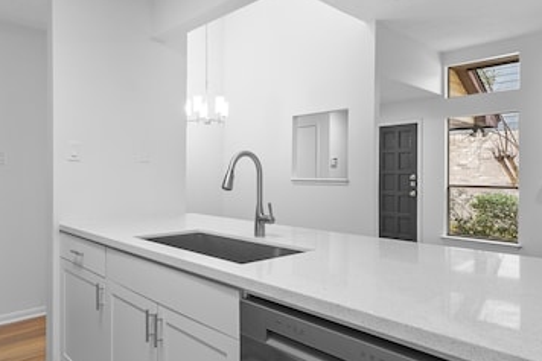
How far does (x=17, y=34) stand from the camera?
317 centimetres

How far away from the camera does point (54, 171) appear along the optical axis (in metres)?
2.37

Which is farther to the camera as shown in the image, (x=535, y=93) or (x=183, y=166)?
(x=535, y=93)

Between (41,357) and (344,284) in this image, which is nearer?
(344,284)

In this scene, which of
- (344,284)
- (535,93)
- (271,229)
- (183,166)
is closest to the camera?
(344,284)

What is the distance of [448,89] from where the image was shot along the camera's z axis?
6.26 m

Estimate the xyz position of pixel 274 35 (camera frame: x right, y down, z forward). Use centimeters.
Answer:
(1, -193, 589)

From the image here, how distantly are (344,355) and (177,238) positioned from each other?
1351mm

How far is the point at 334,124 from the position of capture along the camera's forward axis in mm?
5315

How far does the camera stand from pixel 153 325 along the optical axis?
61.8 inches

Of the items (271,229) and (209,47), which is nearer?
(271,229)

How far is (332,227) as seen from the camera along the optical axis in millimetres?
5226

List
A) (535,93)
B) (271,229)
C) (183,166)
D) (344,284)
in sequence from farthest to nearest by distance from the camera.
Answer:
(535,93)
(183,166)
(271,229)
(344,284)

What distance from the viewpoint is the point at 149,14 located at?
287 centimetres

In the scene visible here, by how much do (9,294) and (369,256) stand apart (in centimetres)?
289

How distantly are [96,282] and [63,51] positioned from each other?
138cm

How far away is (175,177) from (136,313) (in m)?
1.50

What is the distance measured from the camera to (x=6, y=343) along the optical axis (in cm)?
272

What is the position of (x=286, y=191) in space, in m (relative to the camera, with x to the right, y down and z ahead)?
(0.17, 0.14, 5.74)

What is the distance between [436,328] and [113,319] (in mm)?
1428

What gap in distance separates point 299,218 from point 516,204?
2.59 m

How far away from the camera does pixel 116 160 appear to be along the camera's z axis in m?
2.68

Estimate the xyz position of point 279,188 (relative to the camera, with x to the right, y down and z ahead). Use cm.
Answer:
(8, 11, 584)
